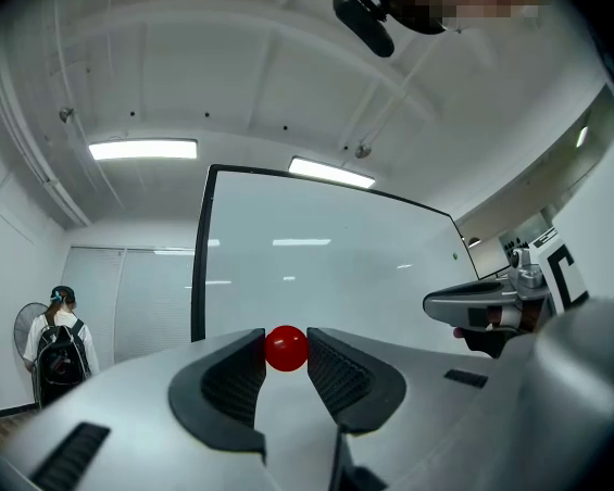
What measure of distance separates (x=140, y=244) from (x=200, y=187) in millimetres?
1254

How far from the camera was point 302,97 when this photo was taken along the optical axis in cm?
168.9

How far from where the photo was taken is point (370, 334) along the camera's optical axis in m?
0.288

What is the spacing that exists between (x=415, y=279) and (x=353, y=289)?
0.229m

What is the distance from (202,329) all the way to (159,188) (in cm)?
295.0

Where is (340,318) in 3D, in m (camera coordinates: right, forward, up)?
(0.062, 0.280, -0.132)

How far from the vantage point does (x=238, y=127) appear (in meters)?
1.776

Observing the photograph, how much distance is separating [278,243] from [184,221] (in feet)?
7.918

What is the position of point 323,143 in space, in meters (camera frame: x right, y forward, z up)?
(0.278, 2.347, 1.593)

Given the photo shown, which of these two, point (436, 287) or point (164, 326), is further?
point (164, 326)

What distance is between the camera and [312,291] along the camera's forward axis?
11.17 inches

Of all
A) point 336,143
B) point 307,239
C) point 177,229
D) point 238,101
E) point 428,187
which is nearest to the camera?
point 307,239

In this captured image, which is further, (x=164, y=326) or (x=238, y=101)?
(x=238, y=101)

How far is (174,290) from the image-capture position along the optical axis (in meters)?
1.535

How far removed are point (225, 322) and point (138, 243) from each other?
7.990 ft

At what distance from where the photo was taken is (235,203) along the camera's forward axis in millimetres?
306

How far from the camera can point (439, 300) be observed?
0.487 feet

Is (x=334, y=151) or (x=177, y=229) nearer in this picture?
(x=177, y=229)

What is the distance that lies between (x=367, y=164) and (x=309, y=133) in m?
1.309

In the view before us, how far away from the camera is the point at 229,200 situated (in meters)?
0.305

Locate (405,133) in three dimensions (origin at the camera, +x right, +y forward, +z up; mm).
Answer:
(1755, 2344, 1947)

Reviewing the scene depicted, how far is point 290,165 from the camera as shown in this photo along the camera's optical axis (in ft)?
5.403

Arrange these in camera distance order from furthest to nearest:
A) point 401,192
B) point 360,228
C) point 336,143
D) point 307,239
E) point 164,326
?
point 401,192 → point 336,143 → point 164,326 → point 360,228 → point 307,239
